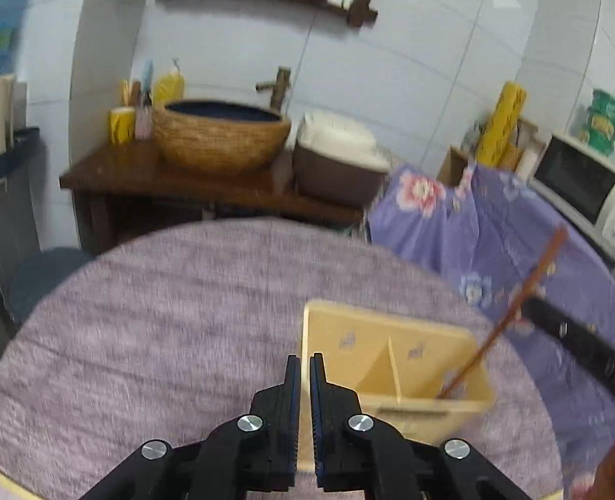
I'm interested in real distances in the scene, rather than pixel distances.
(1) Based on this photo, what's the distance between the point at (569, 305) and the point at (270, 427)? Reply in plain English.
Solution: Straight-line distance, the point at (569, 305) to the point at (270, 427): 830 millimeters.
(2) Estimate the distance between the camera and the point at (270, 427). Reply in plain English.
Solution: From the viewpoint of this photo, the point at (270, 427) is 75 millimeters away.
(3) what is distance of the point at (58, 186) to the camera
Reply in plain English.
Solution: The z-distance from the camera to the point at (58, 186) is 639 millimeters.
(4) How far is the point at (569, 305) from where the picture was taken? Reply in plain English.
Solution: The camera's distance to the point at (569, 305) comes out to 559 millimeters.
